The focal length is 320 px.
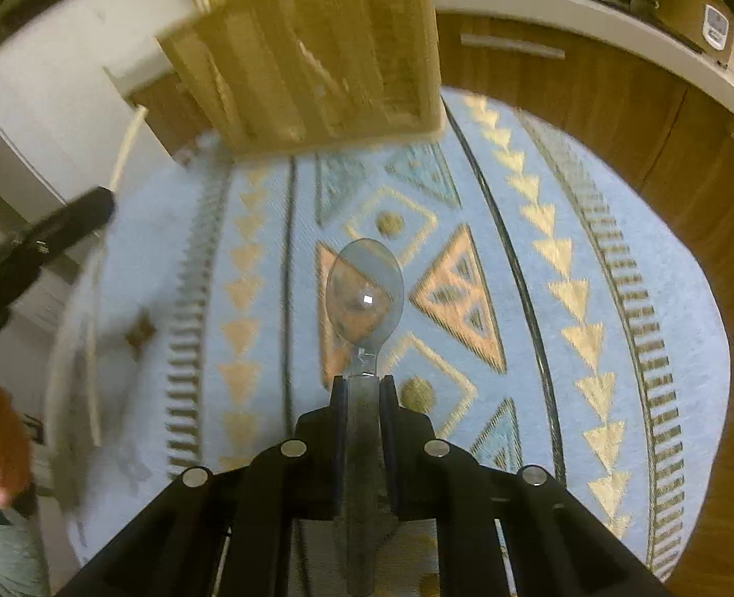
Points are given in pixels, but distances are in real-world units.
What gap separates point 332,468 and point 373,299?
0.090m

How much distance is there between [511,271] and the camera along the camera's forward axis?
6.32 inches

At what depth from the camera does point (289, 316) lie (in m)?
0.173

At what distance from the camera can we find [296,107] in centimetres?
19.2

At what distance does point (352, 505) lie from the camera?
0.110m

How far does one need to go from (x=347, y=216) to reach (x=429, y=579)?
208mm

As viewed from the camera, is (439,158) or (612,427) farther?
(439,158)

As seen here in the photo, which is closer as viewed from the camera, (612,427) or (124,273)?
(612,427)

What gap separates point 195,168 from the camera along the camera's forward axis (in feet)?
0.859

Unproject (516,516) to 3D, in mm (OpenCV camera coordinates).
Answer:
(38, 53, 59)

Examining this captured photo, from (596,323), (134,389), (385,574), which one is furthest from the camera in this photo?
(134,389)

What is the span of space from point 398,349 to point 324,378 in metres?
0.040

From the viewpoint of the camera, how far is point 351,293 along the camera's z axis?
0.155 m

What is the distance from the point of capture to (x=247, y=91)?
17.7cm

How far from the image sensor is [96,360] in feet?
0.626

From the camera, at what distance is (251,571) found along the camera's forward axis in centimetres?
4.0

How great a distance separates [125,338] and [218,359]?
0.102 metres

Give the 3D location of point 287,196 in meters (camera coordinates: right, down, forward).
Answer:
(-0.056, -0.073, 0.213)

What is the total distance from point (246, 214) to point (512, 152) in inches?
7.81

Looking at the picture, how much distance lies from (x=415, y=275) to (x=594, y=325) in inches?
4.12

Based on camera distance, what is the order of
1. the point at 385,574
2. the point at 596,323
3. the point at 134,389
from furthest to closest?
the point at 134,389, the point at 596,323, the point at 385,574

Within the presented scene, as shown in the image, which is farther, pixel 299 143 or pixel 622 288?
pixel 299 143

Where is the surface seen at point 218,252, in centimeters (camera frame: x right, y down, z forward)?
(-10.4, -3.3, 20.4)
